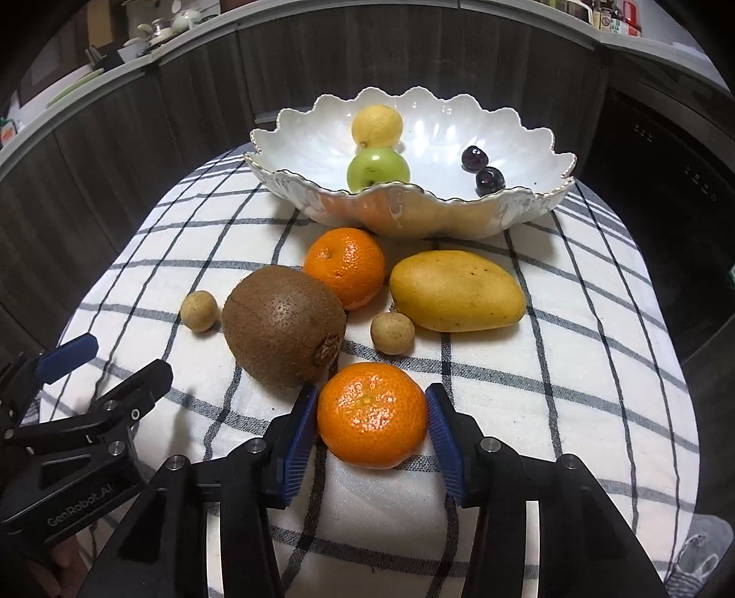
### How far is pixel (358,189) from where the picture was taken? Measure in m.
0.19 m.

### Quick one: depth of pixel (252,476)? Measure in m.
0.06 m.

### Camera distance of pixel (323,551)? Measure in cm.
9 cm.

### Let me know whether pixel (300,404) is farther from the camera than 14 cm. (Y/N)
N.

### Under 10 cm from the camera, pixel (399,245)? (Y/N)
N.

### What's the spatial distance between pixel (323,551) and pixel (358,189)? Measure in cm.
22 cm.

